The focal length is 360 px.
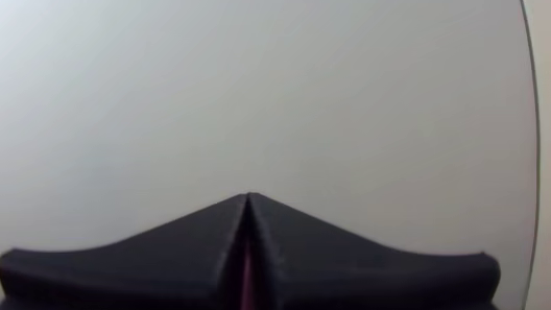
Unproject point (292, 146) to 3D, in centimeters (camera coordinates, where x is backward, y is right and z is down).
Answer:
(-67.9, 3.3, -1.6)

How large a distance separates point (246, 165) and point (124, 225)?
0.31 metres

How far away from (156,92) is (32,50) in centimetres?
32.8

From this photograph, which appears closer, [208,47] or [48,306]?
[48,306]

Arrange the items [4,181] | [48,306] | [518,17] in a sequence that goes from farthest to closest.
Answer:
[4,181]
[518,17]
[48,306]

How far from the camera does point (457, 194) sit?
0.70 metres

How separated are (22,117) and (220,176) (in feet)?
1.62

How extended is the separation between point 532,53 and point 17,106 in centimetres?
118.1

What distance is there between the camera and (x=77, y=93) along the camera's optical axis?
66.4cm

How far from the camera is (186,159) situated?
2.265 feet

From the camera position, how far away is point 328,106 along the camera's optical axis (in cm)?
66.0

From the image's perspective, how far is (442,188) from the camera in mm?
694

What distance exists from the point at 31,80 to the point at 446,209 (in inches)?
37.60

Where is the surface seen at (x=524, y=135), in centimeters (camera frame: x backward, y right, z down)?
(-66.4, 56.0, -2.4)

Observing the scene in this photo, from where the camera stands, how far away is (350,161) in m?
0.68

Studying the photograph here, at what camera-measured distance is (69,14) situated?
0.62 m

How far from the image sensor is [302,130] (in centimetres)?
67.2

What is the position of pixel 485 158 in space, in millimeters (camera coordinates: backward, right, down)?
(-678, 452, 20)

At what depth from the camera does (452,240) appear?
0.72m

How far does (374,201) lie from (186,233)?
2.223 ft

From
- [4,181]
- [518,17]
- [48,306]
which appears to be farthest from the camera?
[4,181]

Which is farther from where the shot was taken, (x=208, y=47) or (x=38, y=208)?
(x=38, y=208)
